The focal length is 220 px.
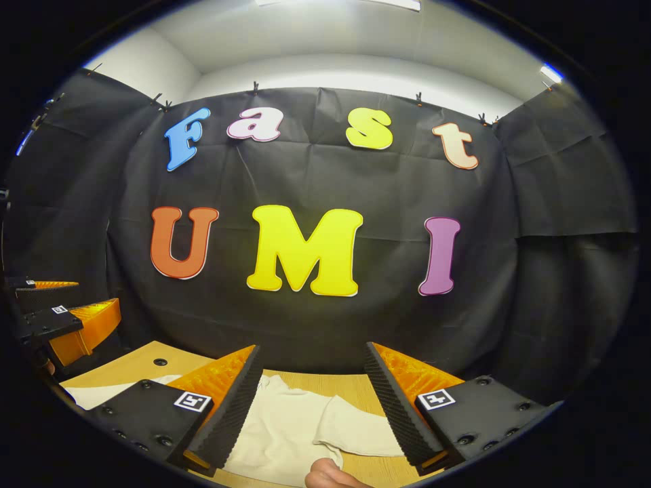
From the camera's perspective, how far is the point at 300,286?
700 millimetres

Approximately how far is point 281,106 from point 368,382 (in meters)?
1.29

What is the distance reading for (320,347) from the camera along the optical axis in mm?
697

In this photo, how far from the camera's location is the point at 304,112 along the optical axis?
0.77m

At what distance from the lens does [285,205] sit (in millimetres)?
717

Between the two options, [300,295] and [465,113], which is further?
[465,113]

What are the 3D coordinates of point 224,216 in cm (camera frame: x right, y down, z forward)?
(-35.1, -11.1, 69.8)

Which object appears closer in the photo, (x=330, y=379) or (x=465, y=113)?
(x=330, y=379)

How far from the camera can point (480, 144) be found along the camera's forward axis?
777 millimetres

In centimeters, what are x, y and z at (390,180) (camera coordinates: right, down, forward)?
(24.3, -26.5, 75.2)

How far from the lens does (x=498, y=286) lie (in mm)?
716

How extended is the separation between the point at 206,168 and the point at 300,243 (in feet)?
1.63

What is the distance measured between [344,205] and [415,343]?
0.65 meters

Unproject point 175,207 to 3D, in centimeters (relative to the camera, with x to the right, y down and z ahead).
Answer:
(-57.6, -16.4, 69.0)

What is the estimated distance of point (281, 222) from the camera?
70.7 centimetres

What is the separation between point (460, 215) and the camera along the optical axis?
0.74 m

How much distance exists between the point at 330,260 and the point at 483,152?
954mm

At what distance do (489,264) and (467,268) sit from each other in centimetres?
12.9

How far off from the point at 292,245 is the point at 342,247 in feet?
0.54

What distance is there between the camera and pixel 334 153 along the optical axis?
758 millimetres
